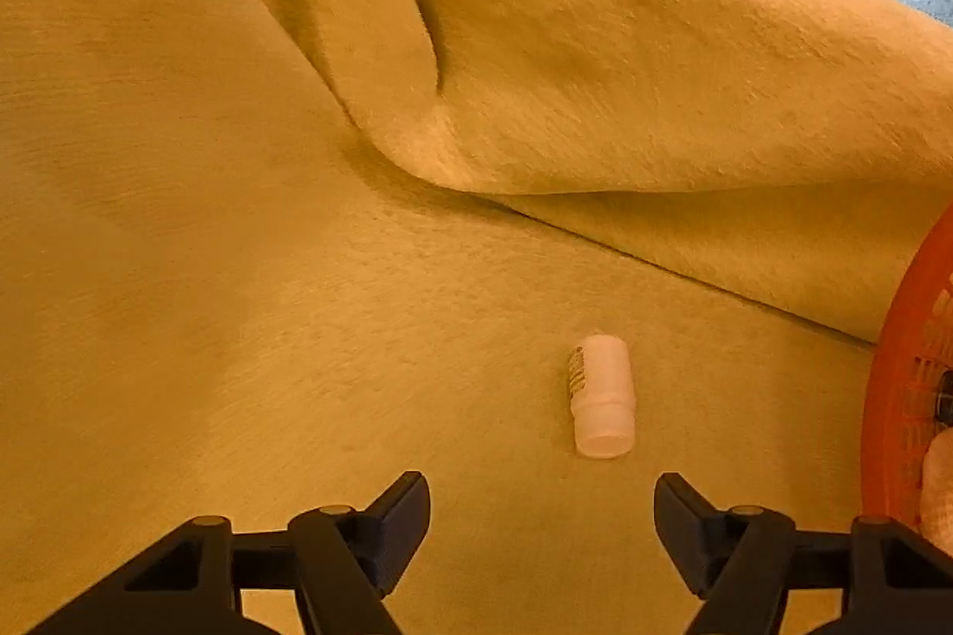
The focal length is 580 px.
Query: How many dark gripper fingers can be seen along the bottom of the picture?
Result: There are two dark gripper fingers.
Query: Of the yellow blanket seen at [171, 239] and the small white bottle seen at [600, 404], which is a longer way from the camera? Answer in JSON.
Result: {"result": "small white bottle"}
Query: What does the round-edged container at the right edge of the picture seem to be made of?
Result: Orange-red plastic
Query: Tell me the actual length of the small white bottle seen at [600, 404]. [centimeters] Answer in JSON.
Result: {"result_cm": 5.4}
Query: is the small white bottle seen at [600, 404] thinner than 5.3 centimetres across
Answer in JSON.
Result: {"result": true}
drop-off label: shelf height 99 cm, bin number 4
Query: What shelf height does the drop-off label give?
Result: The label gives a shelf height of 99 cm.
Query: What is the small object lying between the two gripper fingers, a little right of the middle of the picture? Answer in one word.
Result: Bottle
